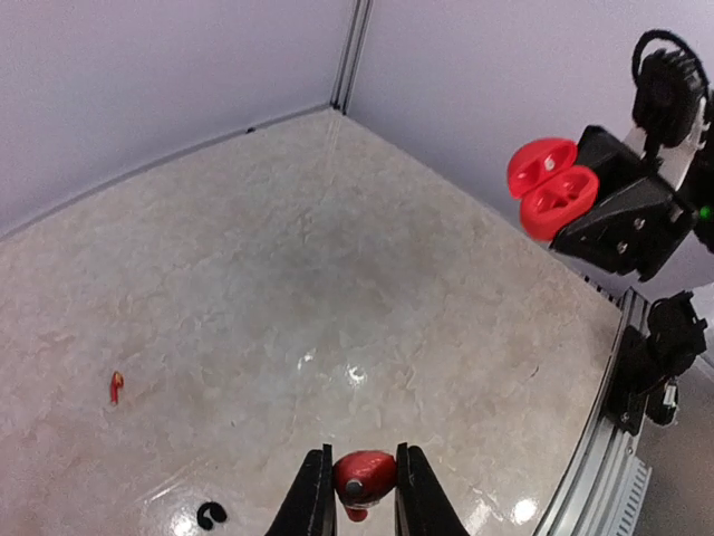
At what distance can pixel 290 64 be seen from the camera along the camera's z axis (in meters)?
0.687

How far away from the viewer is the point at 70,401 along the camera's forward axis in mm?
301

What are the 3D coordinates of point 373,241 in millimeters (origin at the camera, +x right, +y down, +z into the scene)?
(21, -37, 545)

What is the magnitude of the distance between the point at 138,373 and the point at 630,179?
0.438 meters

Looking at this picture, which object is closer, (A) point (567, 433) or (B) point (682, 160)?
(B) point (682, 160)

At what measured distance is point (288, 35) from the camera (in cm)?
63.3

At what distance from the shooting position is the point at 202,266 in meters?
0.451

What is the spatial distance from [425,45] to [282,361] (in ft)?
2.079

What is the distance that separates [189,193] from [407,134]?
0.480 meters

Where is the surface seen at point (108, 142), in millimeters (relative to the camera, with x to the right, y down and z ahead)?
(-383, -194, 501)

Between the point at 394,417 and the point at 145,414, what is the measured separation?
0.245 m

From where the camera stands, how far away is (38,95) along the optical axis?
0.361 meters

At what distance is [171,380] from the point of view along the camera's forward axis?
0.349 metres

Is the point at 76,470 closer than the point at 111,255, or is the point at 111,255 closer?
the point at 76,470

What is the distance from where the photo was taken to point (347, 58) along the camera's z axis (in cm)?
77.9

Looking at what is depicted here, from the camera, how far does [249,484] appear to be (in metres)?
0.302

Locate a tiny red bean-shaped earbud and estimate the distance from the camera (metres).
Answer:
(362, 471), 0.083 metres

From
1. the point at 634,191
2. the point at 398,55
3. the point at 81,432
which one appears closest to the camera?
the point at 634,191
